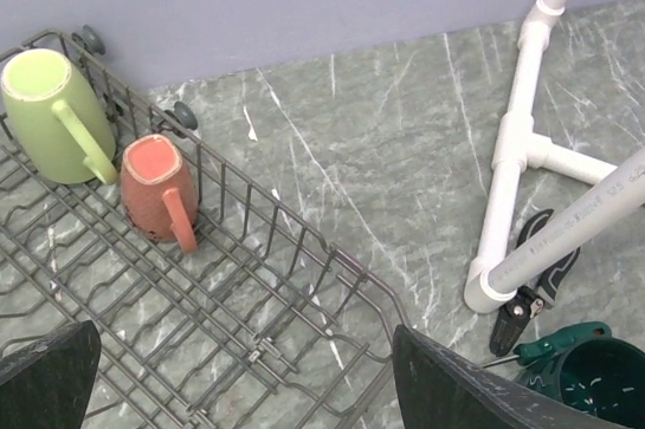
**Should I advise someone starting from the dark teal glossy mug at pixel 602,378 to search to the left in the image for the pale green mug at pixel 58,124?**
Yes

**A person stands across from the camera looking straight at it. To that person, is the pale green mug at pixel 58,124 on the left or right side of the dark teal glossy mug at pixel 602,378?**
Right

